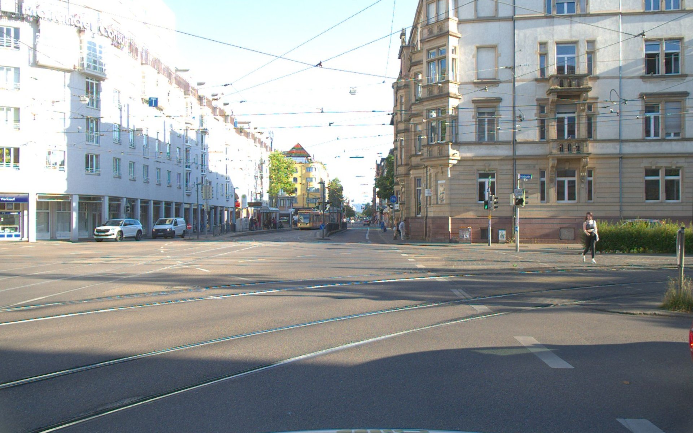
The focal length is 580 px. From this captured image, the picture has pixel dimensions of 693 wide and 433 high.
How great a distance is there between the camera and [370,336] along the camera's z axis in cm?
753

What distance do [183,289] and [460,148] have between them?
29.2 metres

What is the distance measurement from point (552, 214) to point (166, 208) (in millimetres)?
48304

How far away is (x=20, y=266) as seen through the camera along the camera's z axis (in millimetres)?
19283

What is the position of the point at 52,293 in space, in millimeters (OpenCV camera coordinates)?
(-6340, 1623, 12348)

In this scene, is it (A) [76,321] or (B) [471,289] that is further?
(B) [471,289]

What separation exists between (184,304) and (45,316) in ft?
7.29

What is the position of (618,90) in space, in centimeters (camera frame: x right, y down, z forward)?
(1711, -750, 3742)

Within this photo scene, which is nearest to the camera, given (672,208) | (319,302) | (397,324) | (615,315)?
(397,324)

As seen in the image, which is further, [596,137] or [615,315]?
[596,137]

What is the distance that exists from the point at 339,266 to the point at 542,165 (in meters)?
24.3

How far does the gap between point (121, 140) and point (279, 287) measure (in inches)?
1647

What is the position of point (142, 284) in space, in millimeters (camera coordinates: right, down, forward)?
(-4859, 1592, 13519)

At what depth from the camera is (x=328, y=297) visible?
1130cm

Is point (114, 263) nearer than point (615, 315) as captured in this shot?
No

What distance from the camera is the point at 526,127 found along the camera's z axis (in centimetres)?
3829

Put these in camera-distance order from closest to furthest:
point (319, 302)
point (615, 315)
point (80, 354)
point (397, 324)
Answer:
point (80, 354) < point (397, 324) < point (615, 315) < point (319, 302)

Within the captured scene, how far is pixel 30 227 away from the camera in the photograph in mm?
45290

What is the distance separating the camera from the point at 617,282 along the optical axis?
556 inches

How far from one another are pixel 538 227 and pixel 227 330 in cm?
3316

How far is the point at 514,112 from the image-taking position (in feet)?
126

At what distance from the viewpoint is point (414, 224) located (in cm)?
4605

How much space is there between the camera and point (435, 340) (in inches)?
286
